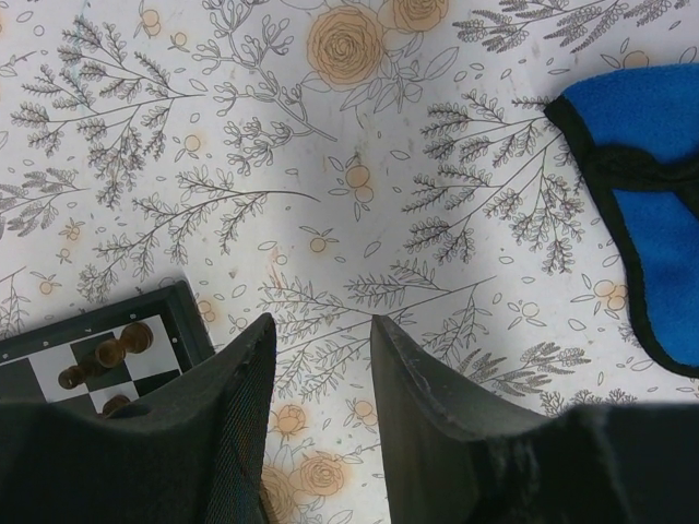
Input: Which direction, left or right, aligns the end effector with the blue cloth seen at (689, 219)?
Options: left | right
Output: right
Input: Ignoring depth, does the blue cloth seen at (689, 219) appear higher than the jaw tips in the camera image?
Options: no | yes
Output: yes
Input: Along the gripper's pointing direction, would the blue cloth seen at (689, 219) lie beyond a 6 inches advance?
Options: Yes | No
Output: No
